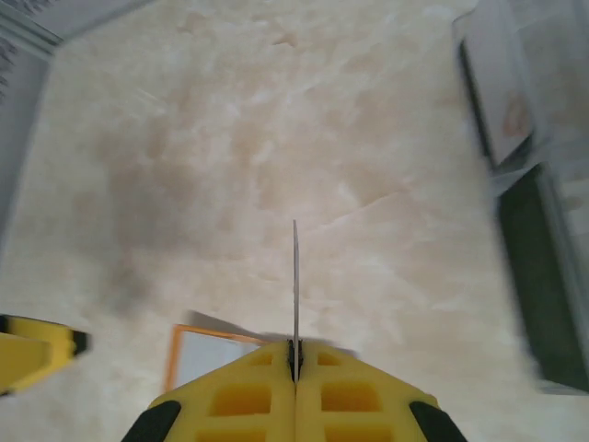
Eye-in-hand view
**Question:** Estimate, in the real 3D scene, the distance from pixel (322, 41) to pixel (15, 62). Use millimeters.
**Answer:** About 619 mm, straight-line.

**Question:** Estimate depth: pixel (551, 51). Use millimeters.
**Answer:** Looks like 203 mm.

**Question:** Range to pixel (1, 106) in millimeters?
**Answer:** About 612 mm from the camera.

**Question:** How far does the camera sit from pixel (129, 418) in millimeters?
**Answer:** 331 mm from the camera.

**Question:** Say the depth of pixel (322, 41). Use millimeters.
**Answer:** Roughly 296 mm from the viewpoint.

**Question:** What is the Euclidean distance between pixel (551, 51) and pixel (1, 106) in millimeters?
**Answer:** About 772 mm.

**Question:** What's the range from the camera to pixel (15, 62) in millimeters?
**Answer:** Estimated at 623 mm.

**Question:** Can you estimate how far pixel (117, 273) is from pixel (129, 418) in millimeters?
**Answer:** Best guess: 143 mm.

